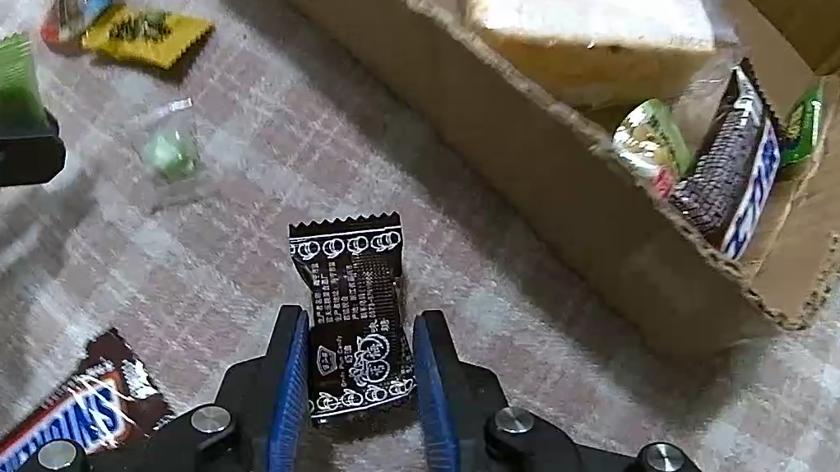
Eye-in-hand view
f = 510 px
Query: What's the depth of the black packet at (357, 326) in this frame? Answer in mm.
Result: 117
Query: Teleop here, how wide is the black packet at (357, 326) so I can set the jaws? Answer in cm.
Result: 2.2
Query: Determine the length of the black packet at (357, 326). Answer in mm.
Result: 48
